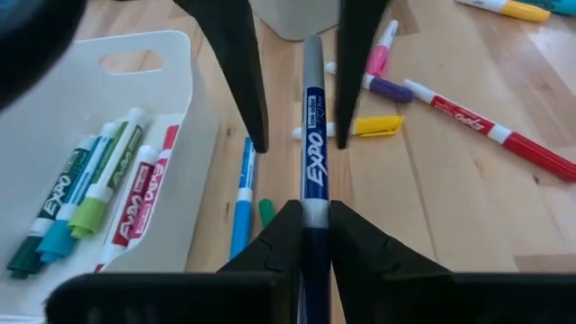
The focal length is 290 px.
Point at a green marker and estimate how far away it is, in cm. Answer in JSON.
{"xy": [86, 220], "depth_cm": 21.3}
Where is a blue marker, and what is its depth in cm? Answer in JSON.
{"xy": [315, 295], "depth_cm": 8.6}
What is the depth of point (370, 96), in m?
0.261
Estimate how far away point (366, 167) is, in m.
0.221
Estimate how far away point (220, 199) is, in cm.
22.7
